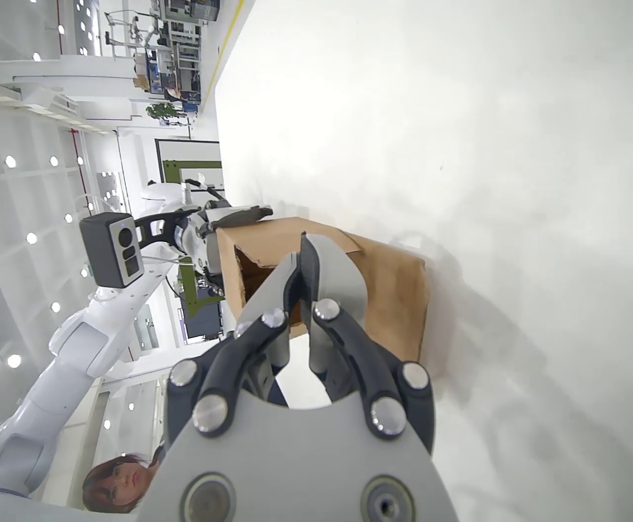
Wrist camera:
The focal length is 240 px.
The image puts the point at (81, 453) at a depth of three hundred twenty-seven centimetres.
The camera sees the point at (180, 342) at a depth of five hundred fifty-four centimetres.
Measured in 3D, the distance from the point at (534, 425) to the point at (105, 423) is six hundred sixty-three centimetres.
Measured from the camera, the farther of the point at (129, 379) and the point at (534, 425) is the point at (129, 379).
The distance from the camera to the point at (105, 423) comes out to four hundred eleven centimetres.
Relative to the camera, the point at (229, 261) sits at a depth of nineteen centimetres.
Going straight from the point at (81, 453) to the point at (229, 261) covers five hundred eighty-two centimetres.
